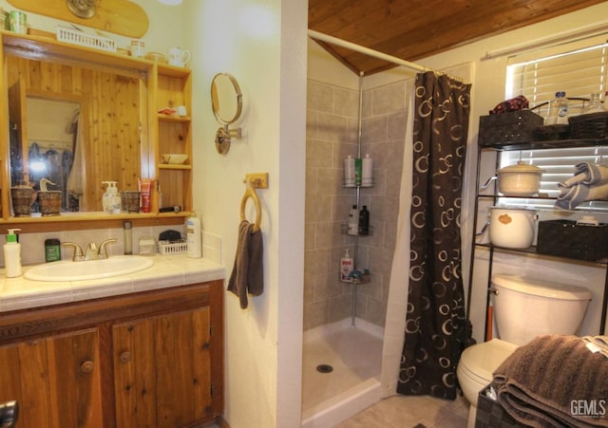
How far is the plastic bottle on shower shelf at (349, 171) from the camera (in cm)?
270.7
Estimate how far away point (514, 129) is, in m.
1.762
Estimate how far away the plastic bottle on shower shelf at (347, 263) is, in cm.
276.4
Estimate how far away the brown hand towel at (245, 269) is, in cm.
143.4
